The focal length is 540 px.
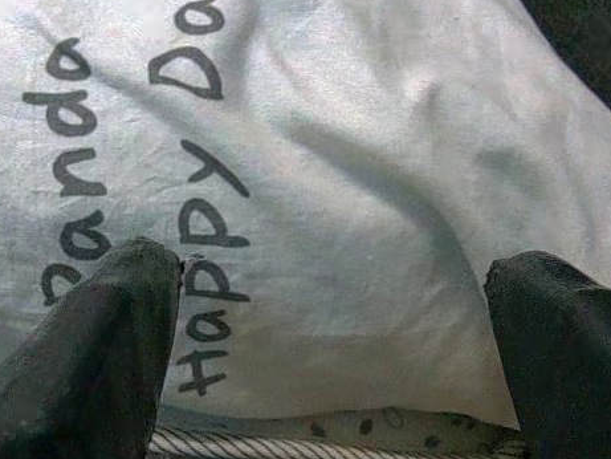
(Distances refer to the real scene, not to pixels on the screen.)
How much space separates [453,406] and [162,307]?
0.514 ft

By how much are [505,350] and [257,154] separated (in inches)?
3.80

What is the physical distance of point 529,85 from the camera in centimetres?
19.1

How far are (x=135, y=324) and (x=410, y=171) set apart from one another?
11.4cm

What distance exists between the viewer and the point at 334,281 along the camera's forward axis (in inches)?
6.95

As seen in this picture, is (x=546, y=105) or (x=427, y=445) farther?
(x=427, y=445)

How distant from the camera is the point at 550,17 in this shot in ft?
1.10

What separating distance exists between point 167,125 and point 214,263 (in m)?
0.04

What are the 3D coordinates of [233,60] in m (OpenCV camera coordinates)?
(-0.023, -0.054, 0.173)

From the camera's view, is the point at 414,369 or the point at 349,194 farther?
the point at 414,369

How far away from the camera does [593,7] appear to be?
1.010 feet

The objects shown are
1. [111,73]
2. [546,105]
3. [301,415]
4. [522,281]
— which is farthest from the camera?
[301,415]

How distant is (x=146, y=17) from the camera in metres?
0.18

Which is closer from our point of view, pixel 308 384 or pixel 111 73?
pixel 111 73

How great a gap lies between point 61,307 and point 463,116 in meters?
0.14

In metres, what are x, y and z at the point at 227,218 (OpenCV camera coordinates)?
(-0.024, -0.003, 0.167)

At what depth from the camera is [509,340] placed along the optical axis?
0.316 ft

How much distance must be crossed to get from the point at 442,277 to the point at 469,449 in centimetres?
12.2

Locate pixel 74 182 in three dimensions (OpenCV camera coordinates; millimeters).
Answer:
(-69, -14, 161)

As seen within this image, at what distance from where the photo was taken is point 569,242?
0.580ft

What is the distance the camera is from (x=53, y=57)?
0.552 ft

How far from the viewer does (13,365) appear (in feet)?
0.21

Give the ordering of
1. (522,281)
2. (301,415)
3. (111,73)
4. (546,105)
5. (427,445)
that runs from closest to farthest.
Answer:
(522,281) < (111,73) < (546,105) < (301,415) < (427,445)
